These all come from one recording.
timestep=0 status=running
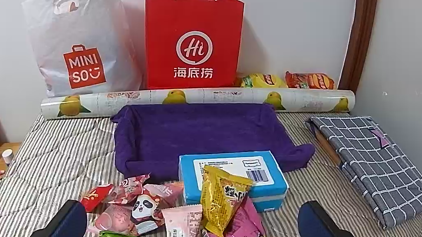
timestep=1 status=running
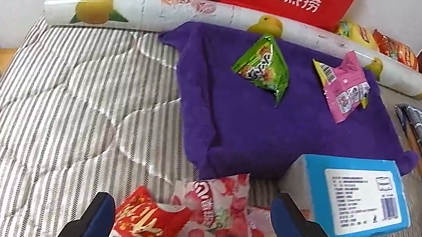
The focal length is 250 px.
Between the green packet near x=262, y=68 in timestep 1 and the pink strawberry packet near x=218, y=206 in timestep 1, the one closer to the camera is the pink strawberry packet.
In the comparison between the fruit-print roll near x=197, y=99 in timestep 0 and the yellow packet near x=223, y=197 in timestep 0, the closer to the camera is the yellow packet.
